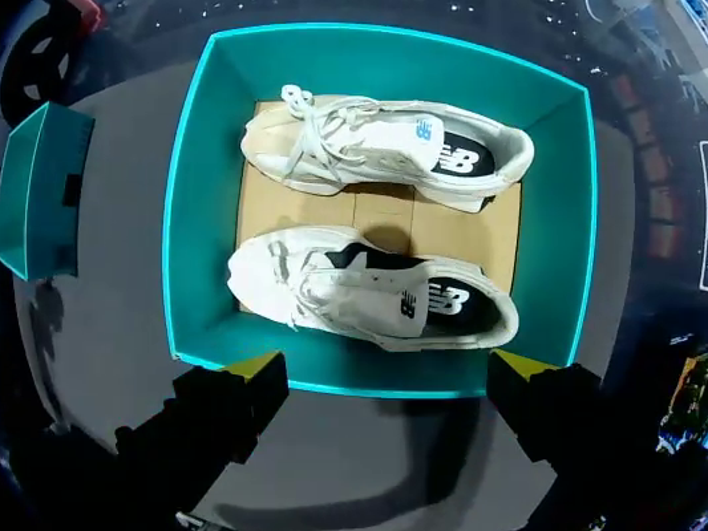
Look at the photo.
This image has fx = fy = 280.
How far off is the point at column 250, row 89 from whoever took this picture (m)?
Its depth is about 0.274 metres.
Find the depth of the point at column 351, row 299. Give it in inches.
9.2 inches or so.
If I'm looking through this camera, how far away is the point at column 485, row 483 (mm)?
372 millimetres or so.
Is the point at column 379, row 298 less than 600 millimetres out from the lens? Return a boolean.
true
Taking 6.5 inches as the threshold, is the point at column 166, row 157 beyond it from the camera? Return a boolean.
true
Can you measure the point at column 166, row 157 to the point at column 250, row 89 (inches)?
It comes to 6.6 inches.
